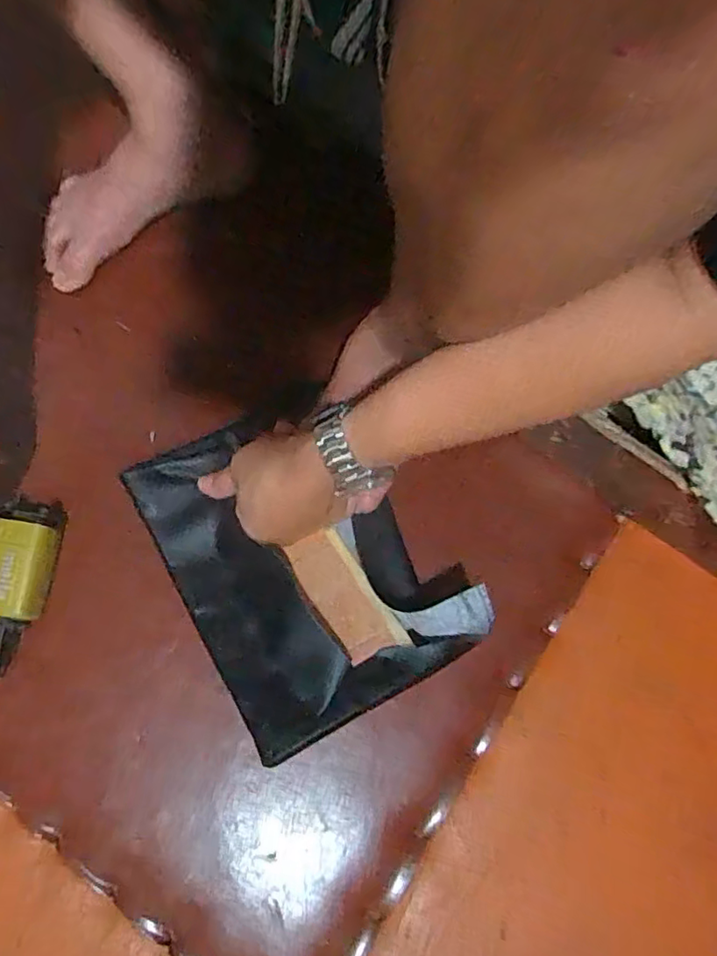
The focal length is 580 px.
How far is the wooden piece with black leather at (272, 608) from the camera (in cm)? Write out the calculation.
Edges: (241, 419), (382, 705)
Actual size: about 26.5 cm
Apparent size = sqrt((382 - 241)^2 + (705 - 419)^2) = 319 px
Distance = focal length * actual size / apparent size = 580 * 26.5 / 319 = 48.2 cm
